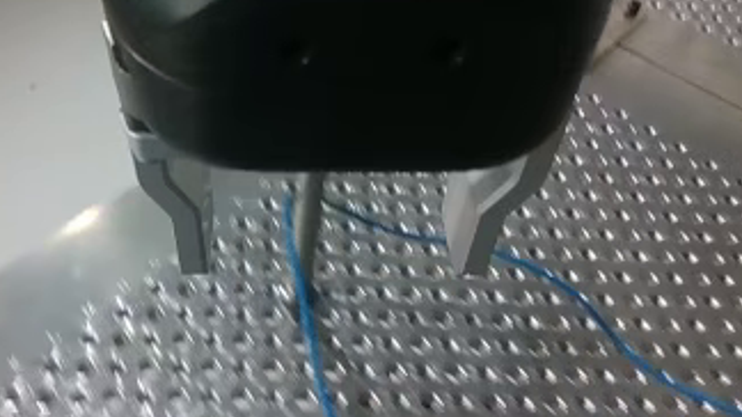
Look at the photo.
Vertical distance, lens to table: 29.1 centimetres
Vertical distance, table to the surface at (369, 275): 0.0 centimetres
